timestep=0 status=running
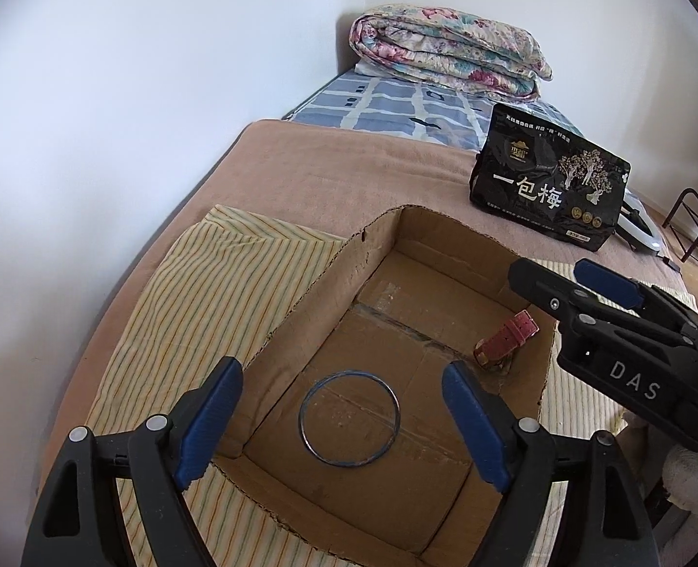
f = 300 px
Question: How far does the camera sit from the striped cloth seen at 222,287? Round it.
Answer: around 27 cm

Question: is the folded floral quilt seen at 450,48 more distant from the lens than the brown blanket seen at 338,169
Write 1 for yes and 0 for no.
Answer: 1

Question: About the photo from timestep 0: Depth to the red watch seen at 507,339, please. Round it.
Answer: around 19 cm

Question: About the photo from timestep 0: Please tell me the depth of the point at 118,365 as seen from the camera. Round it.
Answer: around 21 cm

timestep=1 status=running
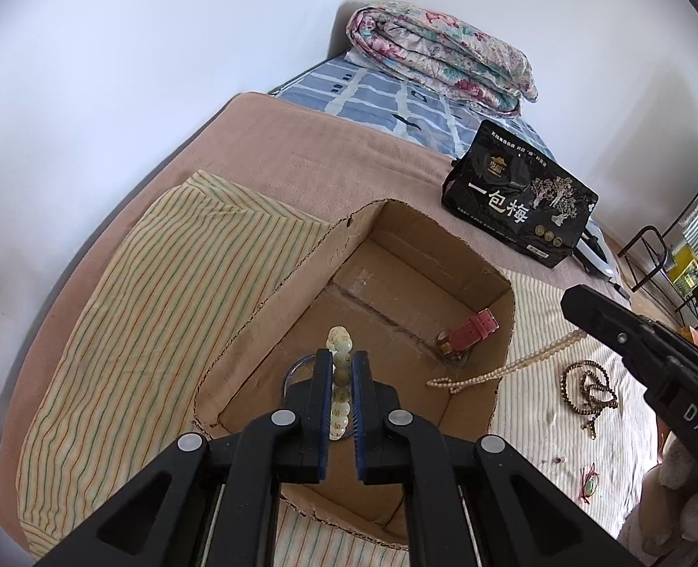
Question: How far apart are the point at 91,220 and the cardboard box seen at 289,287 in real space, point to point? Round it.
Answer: around 26 cm

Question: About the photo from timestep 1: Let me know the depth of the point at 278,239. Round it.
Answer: around 29 cm

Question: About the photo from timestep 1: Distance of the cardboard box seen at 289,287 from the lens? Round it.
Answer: around 21 cm

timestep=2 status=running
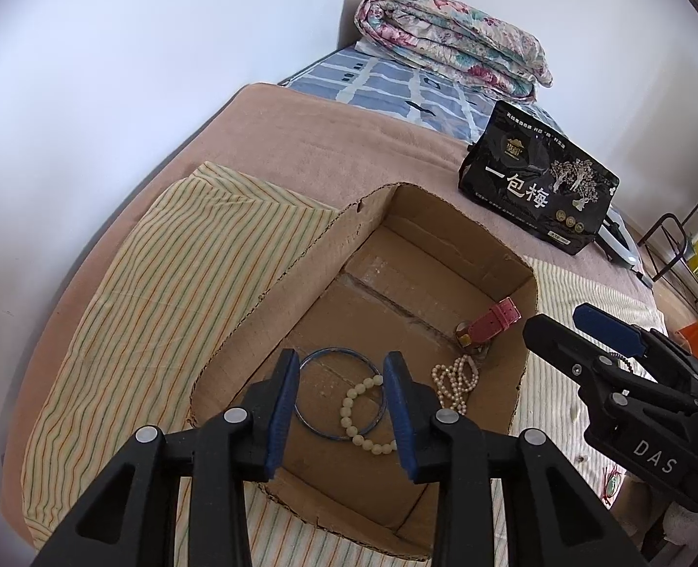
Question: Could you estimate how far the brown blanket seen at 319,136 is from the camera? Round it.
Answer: around 40 cm

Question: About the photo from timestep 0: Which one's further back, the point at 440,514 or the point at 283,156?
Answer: the point at 283,156

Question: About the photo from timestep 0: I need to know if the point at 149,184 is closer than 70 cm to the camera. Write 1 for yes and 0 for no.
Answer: 1

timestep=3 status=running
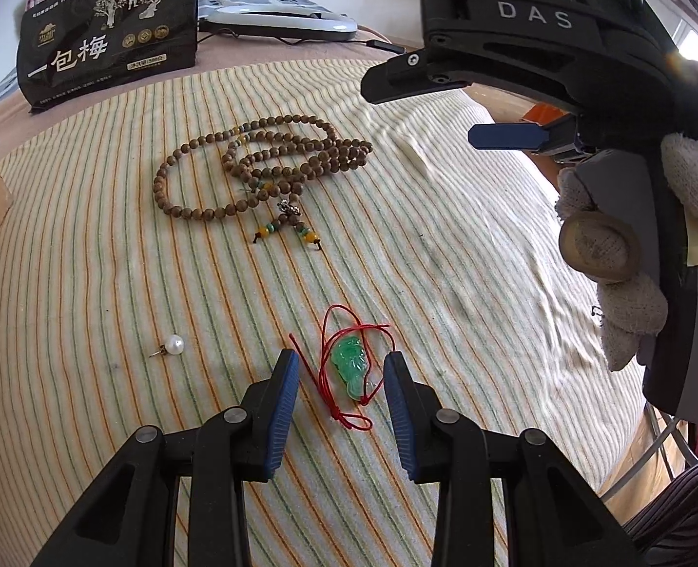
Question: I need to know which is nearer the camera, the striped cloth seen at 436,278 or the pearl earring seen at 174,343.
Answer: the pearl earring

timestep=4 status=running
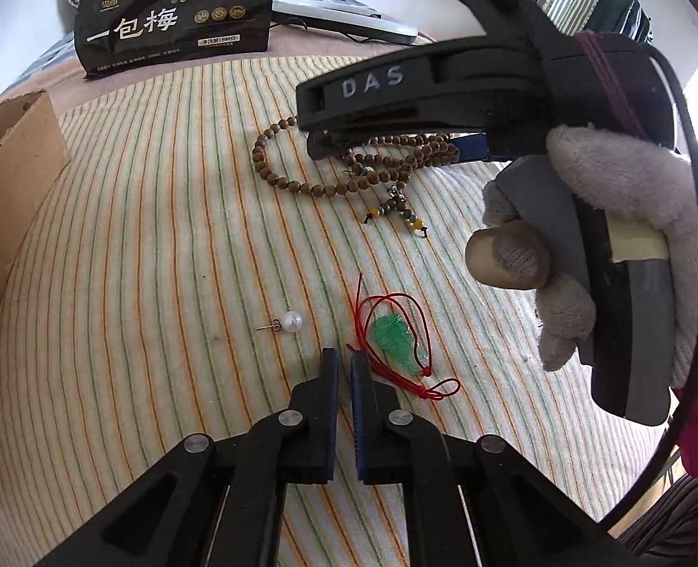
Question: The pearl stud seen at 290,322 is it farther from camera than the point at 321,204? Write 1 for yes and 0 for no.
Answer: 0

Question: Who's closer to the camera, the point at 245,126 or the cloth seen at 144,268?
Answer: the cloth seen at 144,268

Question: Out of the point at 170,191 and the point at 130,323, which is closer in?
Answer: the point at 130,323

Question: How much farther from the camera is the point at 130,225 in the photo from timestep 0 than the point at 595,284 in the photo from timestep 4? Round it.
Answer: 21 cm

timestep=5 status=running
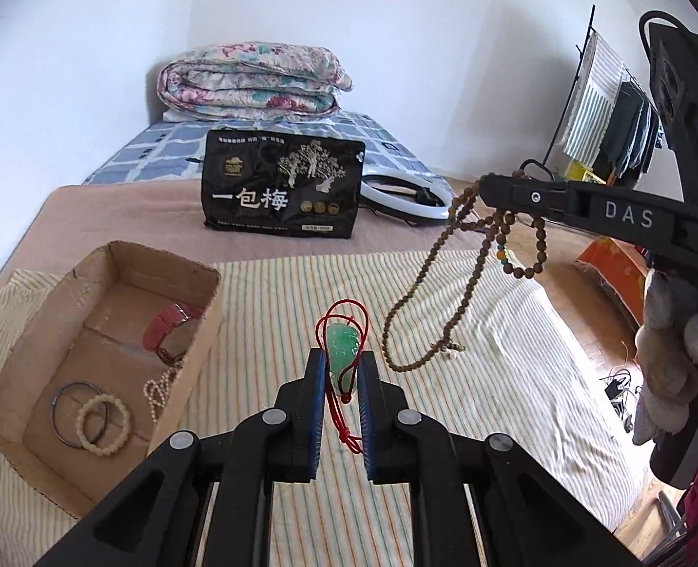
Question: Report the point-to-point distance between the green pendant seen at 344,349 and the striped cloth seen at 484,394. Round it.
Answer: around 25 cm

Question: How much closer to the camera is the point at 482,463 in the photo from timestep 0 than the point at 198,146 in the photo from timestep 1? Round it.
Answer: 28 cm

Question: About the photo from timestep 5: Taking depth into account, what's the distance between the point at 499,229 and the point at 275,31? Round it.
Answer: around 158 cm

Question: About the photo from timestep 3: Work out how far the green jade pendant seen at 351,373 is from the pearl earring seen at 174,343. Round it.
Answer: around 8 cm

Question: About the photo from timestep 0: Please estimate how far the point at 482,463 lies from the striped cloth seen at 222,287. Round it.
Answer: around 26 cm

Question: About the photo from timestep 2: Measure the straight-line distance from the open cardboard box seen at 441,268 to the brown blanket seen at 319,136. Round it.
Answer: around 26 cm

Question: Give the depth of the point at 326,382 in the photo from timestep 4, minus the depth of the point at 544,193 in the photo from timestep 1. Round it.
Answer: -27 cm

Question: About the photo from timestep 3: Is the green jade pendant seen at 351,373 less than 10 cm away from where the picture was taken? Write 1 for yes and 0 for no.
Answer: 0

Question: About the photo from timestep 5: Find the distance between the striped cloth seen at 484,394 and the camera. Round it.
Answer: around 31 cm

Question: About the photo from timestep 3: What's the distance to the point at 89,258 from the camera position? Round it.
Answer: around 12 cm

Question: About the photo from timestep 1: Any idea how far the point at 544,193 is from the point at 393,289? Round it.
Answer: around 30 cm

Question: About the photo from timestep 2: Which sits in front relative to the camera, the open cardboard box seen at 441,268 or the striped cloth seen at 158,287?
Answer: the striped cloth

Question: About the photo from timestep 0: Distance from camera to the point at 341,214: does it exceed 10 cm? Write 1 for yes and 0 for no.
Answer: 1

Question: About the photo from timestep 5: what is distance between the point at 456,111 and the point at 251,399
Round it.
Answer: around 193 cm

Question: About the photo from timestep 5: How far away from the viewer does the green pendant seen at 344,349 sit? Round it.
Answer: around 13 cm

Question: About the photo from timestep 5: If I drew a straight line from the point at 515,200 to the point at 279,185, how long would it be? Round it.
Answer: around 35 cm

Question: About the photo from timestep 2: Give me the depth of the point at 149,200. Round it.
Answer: around 27 cm

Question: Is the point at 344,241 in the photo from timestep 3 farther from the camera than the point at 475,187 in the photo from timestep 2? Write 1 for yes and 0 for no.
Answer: 0

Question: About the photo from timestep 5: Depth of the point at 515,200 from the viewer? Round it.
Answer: around 13 cm

